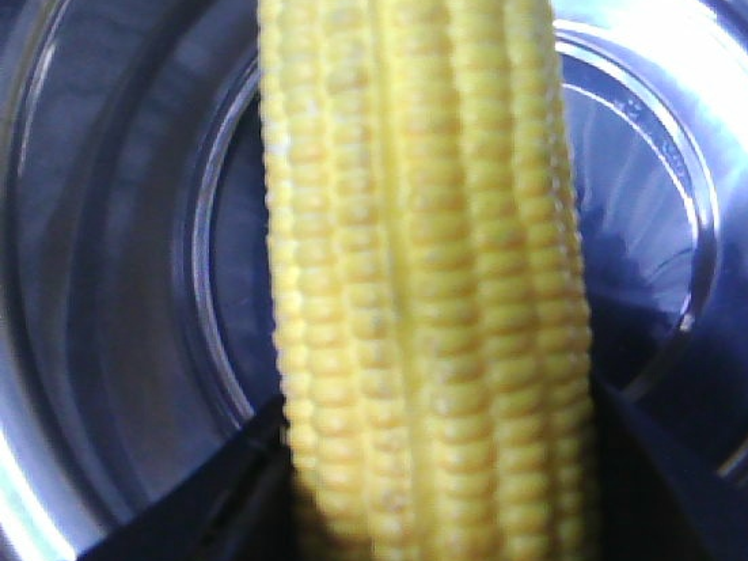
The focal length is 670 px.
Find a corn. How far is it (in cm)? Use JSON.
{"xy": [432, 336], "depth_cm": 8.7}
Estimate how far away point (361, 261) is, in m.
0.088
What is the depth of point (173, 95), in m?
0.182
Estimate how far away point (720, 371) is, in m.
0.182
